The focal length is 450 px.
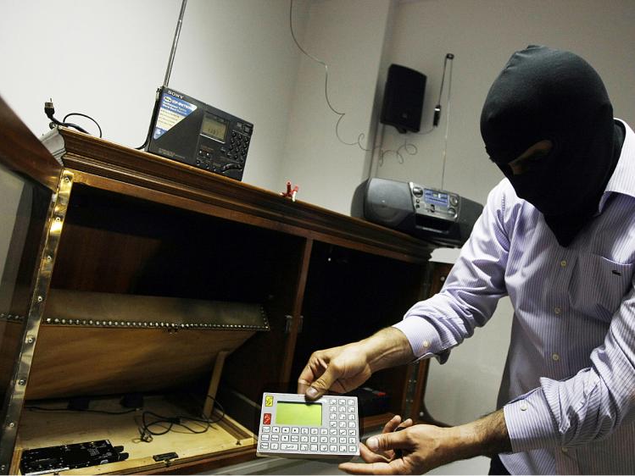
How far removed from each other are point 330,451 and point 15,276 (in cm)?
51

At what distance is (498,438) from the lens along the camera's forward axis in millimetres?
656

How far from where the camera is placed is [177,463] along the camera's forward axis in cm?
87

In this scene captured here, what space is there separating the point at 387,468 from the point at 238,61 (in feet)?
5.57

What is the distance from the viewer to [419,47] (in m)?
2.00

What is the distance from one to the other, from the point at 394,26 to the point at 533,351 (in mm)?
1687

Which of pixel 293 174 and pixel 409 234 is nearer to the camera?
pixel 409 234

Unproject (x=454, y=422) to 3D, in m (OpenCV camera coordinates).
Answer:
(0.52, 0.69, 1.69)

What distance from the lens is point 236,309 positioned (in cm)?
110

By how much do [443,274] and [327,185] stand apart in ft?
2.66

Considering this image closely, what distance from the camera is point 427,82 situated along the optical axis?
197 centimetres

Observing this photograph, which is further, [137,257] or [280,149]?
[280,149]

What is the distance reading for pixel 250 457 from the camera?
99 cm

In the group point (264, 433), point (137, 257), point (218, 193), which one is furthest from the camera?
point (137, 257)

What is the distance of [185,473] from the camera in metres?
0.89

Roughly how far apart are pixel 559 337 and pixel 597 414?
0.18 meters

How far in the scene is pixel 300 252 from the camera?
3.51ft

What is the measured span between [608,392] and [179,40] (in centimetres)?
166

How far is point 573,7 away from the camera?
169 centimetres

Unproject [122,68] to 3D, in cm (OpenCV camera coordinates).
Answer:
(-66, -57, 151)

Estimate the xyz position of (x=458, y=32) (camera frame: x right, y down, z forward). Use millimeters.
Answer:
(598, -874, 1909)

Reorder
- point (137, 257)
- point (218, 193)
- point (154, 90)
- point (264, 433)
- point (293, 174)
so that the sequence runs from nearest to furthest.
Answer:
point (264, 433), point (218, 193), point (137, 257), point (154, 90), point (293, 174)

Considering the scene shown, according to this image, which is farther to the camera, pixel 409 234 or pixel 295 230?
pixel 409 234
